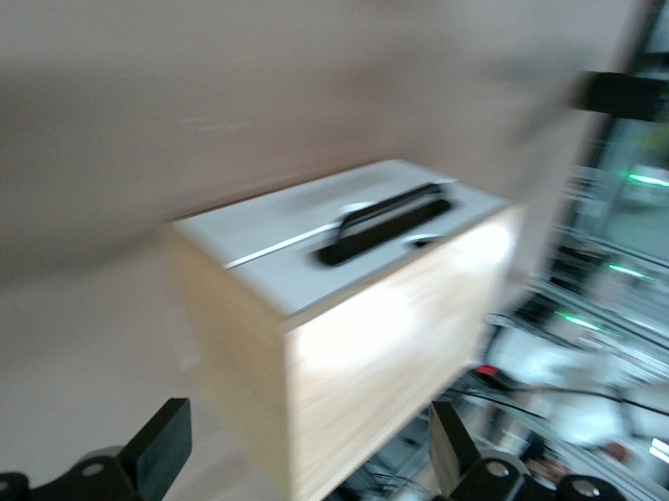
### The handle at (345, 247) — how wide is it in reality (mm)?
36 millimetres

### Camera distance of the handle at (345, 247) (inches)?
14.0 inches

